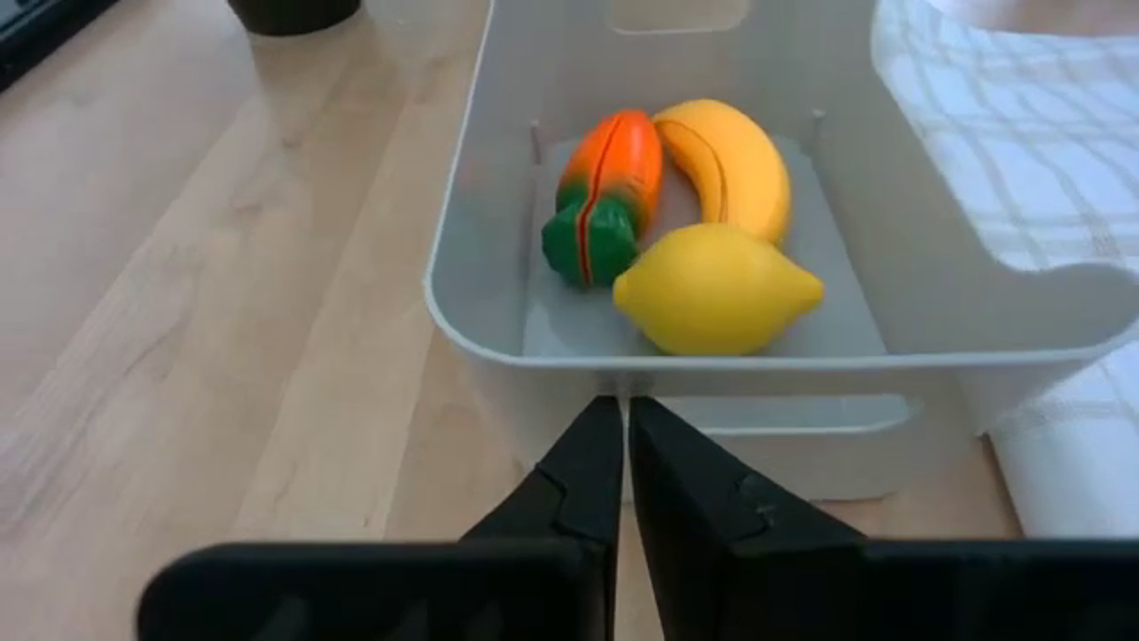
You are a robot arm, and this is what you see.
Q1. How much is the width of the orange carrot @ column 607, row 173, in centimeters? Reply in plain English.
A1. To grasp the orange carrot @ column 607, row 173, the gripper must open about 3.7 cm.

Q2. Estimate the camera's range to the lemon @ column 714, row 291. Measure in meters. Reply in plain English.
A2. The lemon @ column 714, row 291 sits 0.172 m from the camera.

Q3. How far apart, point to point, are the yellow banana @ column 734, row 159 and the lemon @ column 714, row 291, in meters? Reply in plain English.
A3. A string stretched from the yellow banana @ column 734, row 159 to the lemon @ column 714, row 291 would measure 0.066 m.

